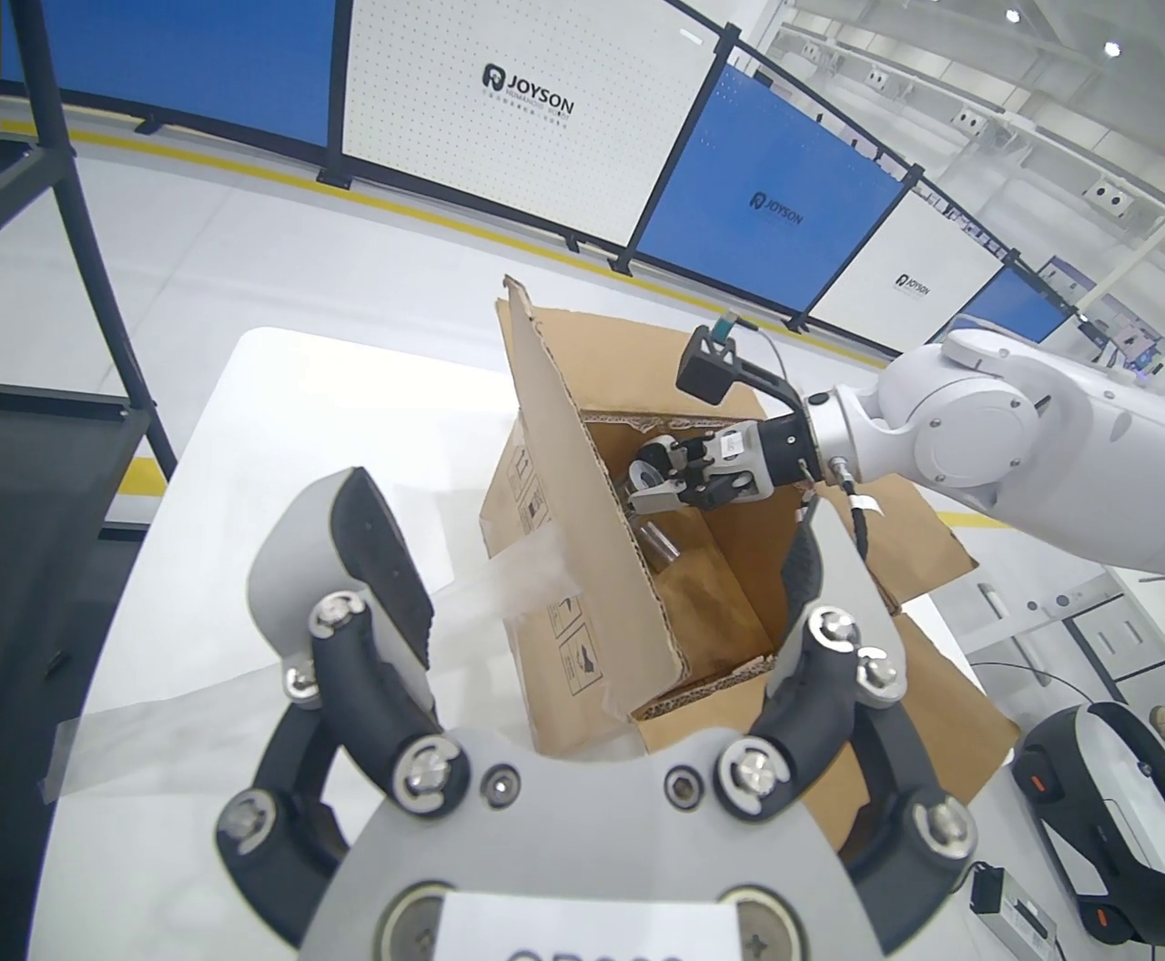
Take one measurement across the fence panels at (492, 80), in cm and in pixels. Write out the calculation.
Actual size ~ 142.5 cm
Opposite edges: (350, 39), (678, 135)
Size in pixels = sqrt((678 - 350)**2 + (135 - 39)**2) = 342 px
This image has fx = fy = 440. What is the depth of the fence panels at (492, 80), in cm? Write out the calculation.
Depth = focal length * actual size / size in pixels = 440 * 142.5 / 342 = 183.3 cm
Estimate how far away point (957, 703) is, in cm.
30.6
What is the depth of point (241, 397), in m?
0.426
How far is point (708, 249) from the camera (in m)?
2.540
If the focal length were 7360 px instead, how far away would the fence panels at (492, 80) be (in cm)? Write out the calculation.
Depth = focal length * actual size / size in pixels = 7360 * 142.5 / 342 = 3066.7 cm
